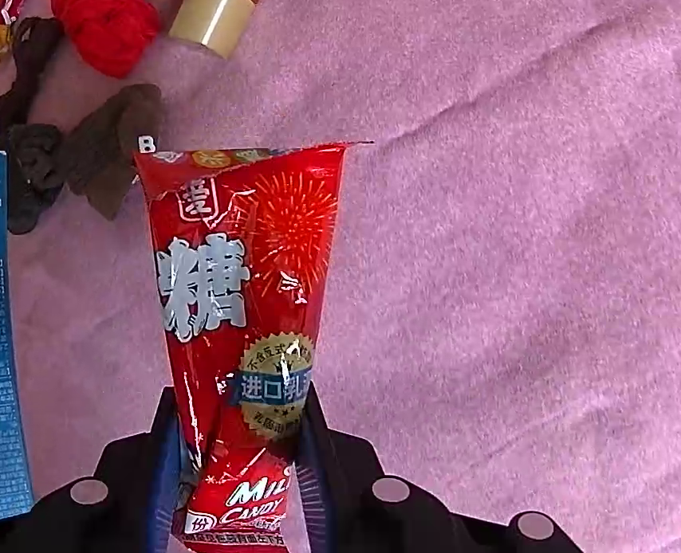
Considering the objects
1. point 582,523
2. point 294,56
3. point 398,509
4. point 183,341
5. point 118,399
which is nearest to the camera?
point 398,509

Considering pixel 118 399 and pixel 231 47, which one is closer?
pixel 231 47

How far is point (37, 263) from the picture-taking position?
276 mm

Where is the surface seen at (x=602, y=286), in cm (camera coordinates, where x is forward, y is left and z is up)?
(17.8, -10.7, -0.4)

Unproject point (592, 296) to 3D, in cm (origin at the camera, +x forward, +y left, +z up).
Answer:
(17.9, -10.3, -0.8)

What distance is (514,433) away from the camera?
189 millimetres

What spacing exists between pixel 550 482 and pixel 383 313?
0.346 ft

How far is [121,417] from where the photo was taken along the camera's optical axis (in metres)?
0.255

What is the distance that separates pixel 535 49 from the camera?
183mm

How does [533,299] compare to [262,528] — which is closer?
[262,528]

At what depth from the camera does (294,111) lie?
0.219 meters

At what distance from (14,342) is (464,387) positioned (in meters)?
0.294

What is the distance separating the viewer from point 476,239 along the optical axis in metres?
0.196

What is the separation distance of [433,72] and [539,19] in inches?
2.24

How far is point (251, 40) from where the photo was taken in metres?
0.226

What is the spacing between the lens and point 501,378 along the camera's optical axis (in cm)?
19.2

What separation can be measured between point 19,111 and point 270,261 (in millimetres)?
294

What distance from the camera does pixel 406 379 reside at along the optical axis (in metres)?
0.206

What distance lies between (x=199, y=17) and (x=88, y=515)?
0.731 ft

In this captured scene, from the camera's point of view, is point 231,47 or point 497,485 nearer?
point 497,485

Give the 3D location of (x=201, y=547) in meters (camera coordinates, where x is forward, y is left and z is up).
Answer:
(0.110, 0.033, -0.071)

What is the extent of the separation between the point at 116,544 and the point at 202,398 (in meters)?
0.041

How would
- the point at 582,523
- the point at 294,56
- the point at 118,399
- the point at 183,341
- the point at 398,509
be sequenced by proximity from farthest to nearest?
the point at 118,399, the point at 294,56, the point at 582,523, the point at 183,341, the point at 398,509
